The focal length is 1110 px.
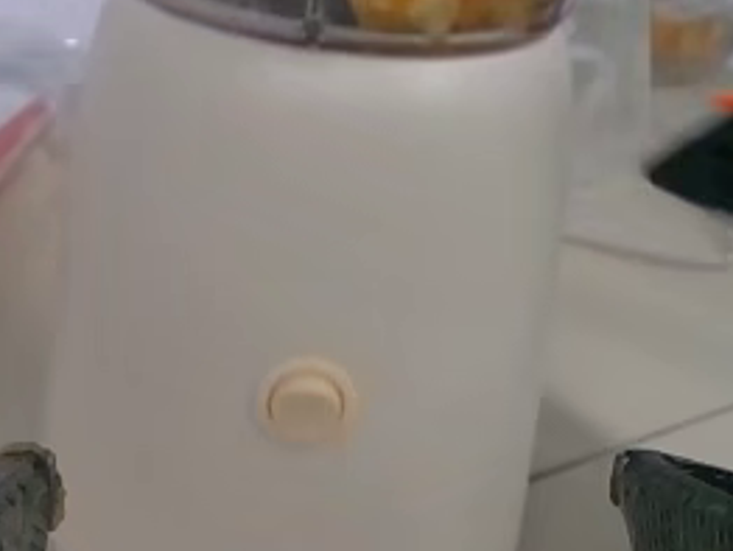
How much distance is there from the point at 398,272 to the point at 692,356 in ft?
0.855

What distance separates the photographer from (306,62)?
22.0cm

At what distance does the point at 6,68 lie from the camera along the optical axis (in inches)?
21.53

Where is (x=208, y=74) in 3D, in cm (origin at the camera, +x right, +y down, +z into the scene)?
(-3.2, -4.0, 22.5)

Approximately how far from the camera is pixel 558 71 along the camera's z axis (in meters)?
0.243

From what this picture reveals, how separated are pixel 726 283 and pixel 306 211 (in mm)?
348

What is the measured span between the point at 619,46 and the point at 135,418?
38.1 cm

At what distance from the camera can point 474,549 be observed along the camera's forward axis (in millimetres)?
270

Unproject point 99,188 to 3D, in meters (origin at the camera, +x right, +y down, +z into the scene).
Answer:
(-0.060, -0.019, 0.243)

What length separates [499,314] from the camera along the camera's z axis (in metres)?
0.247

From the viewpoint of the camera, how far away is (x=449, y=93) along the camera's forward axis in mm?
220

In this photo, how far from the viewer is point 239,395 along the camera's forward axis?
23.2 cm

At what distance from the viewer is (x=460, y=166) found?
22.4cm

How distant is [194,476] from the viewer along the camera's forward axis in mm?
240

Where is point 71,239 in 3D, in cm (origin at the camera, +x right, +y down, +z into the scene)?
(-7.0, -0.9, 25.7)

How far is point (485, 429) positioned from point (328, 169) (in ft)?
0.247
